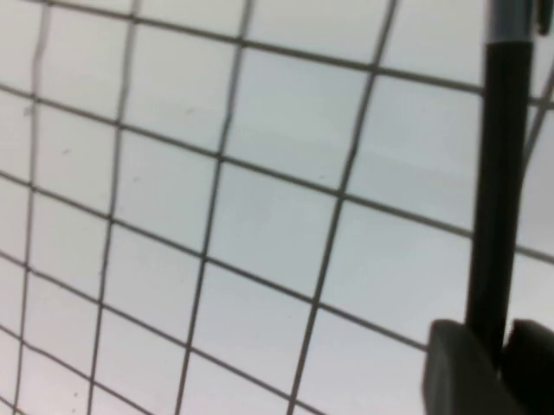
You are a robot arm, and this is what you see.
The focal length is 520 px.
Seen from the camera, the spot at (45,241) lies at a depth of 0.28 m.
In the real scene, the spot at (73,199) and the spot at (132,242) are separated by 0.04 m, point to point.
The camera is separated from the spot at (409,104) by 0.19 m.
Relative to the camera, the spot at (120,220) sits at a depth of 0.26 m.
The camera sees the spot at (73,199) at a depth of 0.27 m.
